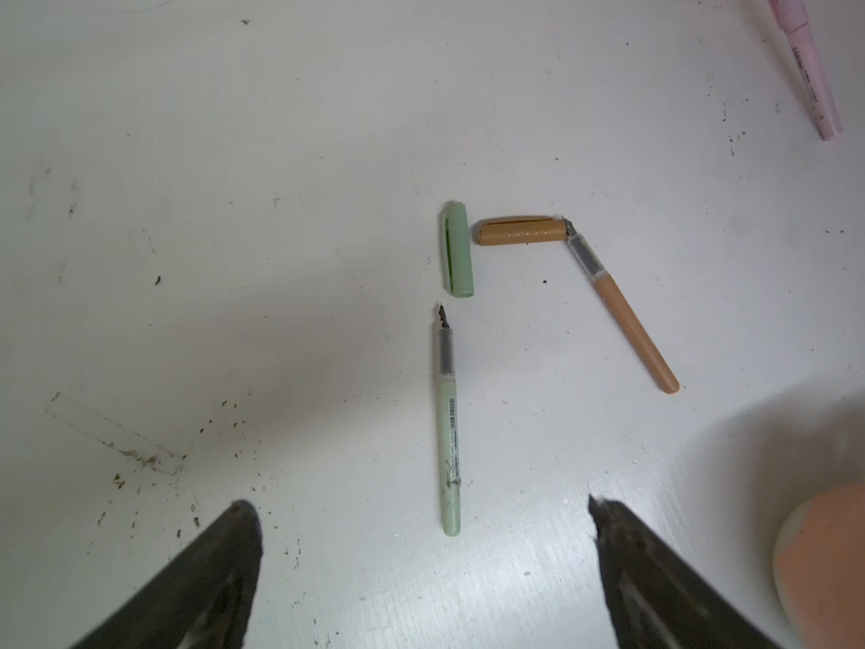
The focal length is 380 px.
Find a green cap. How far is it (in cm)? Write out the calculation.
Position in the image: (458, 249)
Opposite edges: (452, 200), (458, 297)
Size in the image = sqrt((458 - 452)^2 + (297 - 200)^2) = 97 px
True size: about 6.2 cm
Distance = focal length * true size / size in the image = 380 * 6.2 / 97 = 24.3 cm
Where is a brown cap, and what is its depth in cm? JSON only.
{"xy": [520, 229], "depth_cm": 25.0}
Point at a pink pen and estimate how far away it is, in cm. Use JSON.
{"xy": [810, 72], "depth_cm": 28.4}
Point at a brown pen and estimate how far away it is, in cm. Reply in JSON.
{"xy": [632, 326], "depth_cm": 24.3}
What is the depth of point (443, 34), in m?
0.287
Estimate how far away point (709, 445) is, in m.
0.239
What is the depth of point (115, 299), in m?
0.235
